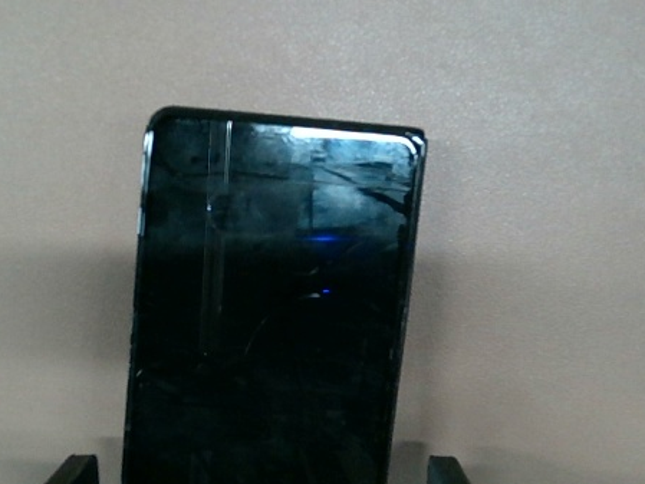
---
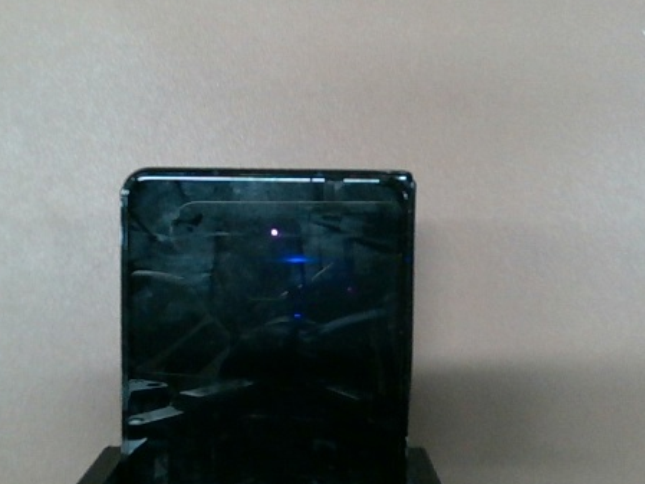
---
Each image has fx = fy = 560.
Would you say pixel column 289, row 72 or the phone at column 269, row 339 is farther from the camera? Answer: pixel column 289, row 72
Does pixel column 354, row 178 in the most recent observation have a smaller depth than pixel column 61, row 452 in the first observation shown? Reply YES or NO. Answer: YES
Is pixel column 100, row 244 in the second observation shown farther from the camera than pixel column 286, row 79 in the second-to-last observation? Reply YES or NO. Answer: YES
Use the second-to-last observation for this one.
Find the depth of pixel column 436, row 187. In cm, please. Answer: 14.9
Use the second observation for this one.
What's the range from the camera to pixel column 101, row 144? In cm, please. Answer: 17.3
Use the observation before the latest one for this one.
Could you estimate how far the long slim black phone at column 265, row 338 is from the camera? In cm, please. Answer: 13.9
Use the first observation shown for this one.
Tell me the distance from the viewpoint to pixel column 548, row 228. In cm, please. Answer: 14.9
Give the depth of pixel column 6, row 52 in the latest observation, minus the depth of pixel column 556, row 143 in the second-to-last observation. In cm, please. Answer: 2.5
